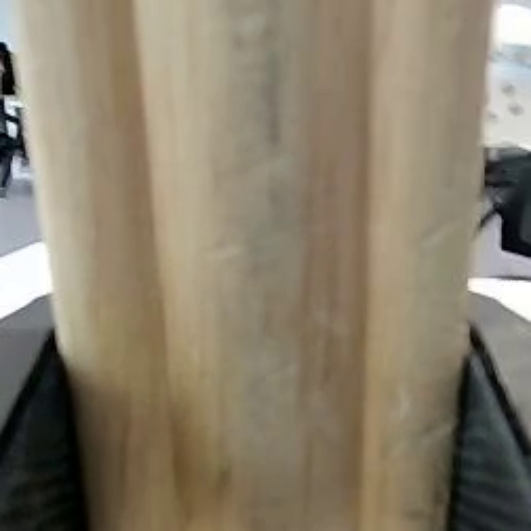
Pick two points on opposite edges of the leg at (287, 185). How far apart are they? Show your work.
Physical size ≈ 4.4 cm
Edge pixels: (38, 185), (477, 185)
Size in pixels = 477 − 38 = 439 px
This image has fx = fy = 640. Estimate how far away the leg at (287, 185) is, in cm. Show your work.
Distance = focal length × physical size ÷ size in pixels = 640 × 4.4 ÷ 439 = 6.4 cm
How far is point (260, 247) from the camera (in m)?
0.063
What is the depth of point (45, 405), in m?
0.067
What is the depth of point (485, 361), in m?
0.068
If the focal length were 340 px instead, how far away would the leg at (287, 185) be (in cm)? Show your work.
Distance = focal length × physical size ÷ size in pixels = 340 × 4.4 ÷ 439 = 3.4 cm
